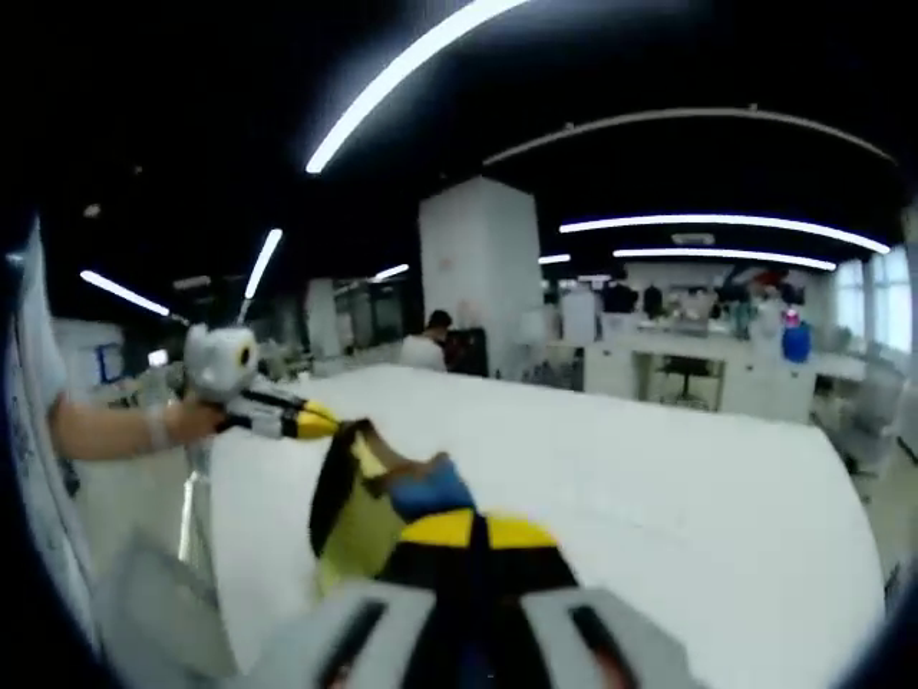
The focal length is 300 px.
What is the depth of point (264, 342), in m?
4.471
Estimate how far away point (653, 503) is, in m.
0.429
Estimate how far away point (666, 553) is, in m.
0.310
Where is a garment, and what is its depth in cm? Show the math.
Position in the image: (422, 352)
Edges: (402, 349), (441, 355)
Size in the image = √((441 - 402)² + (355 - 349)²) = 39 px
Actual size ≈ 32.1 cm
Depth = focal length · actual size / size in the image = 300 · 32.1 / 39 = 246.9 cm
